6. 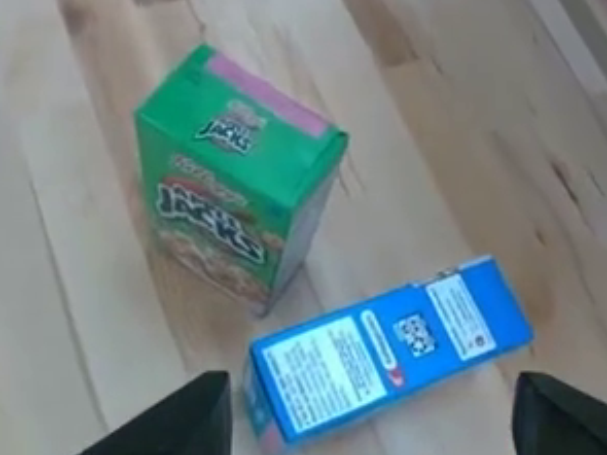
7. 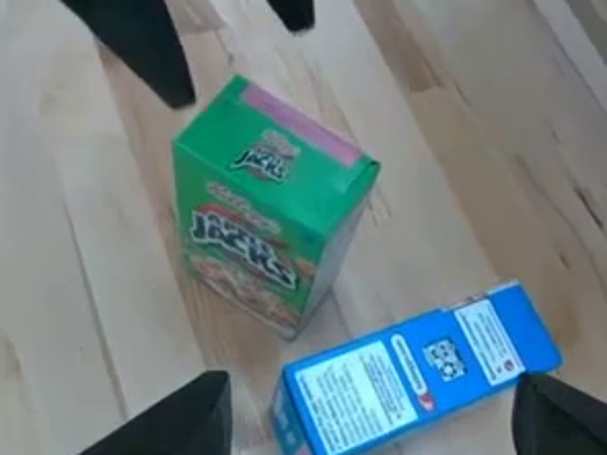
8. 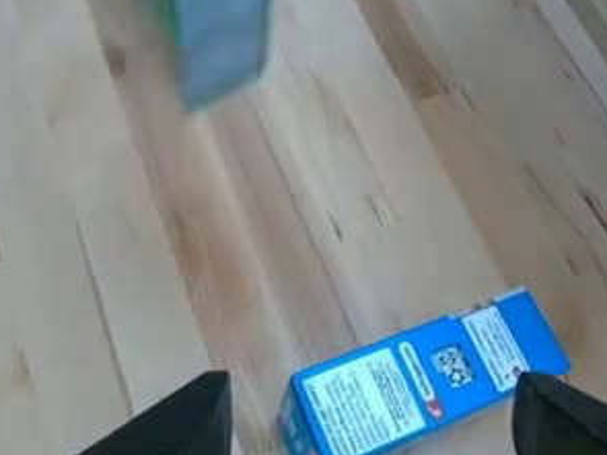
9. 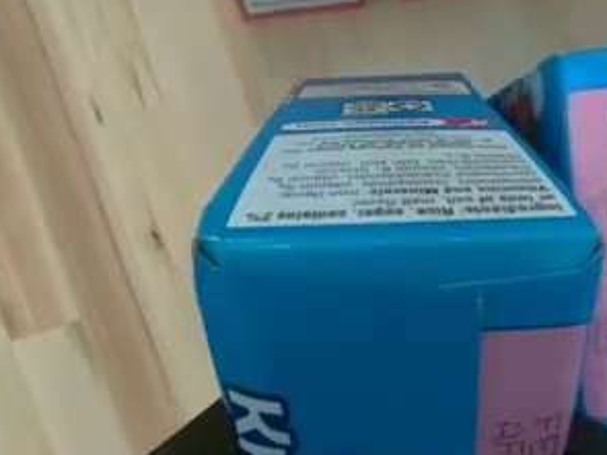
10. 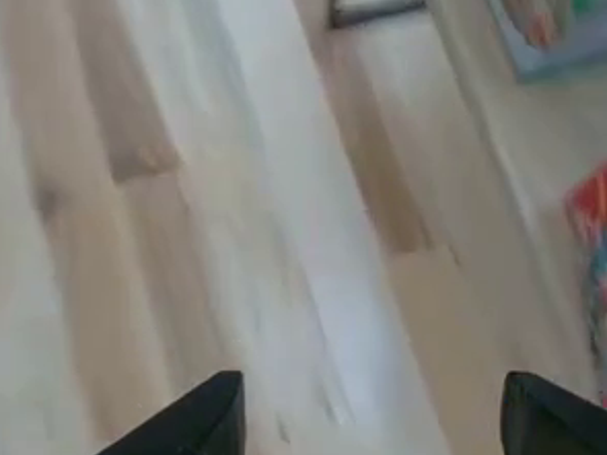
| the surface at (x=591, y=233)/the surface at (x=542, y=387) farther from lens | the surface at (x=591, y=233) |
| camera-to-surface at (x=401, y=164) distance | 0.393 meters |
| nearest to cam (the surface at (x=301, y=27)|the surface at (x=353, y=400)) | the surface at (x=353, y=400) |
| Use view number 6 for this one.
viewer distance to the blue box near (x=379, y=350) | 0.276 meters |
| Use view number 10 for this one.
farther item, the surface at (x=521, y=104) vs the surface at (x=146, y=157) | the surface at (x=146, y=157) |
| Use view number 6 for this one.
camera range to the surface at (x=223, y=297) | 0.354 meters |
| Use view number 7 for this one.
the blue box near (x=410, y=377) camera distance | 0.277 meters |
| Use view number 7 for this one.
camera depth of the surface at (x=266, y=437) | 0.329 meters |
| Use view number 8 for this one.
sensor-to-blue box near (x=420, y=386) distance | 0.278 meters |
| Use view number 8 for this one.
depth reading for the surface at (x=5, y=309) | 0.349 meters |
